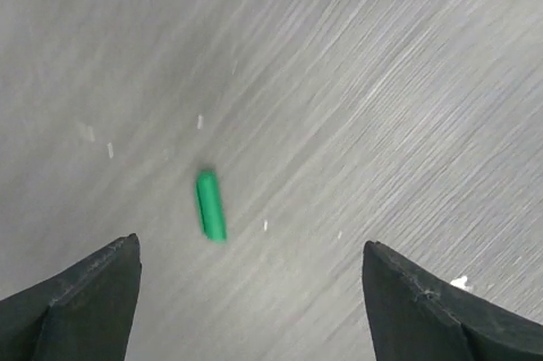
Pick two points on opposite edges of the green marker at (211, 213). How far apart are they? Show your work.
True size ≈ 4.5 cm
Edges: (204, 170), (216, 241)
Size in pixels = √((216 − 204)² + (241 − 170)²) = 72 px
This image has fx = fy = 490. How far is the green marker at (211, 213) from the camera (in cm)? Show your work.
Distance from the camera = focal length × true size / size in pixels = 490 × 4.5 / 72 = 30.6 cm
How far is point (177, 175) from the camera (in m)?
0.300
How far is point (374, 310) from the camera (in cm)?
13.3
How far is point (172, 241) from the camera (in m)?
0.310
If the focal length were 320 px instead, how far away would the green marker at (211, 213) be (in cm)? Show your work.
Distance from the camera = focal length × true size / size in pixels = 320 × 4.5 / 72 = 20.0 cm
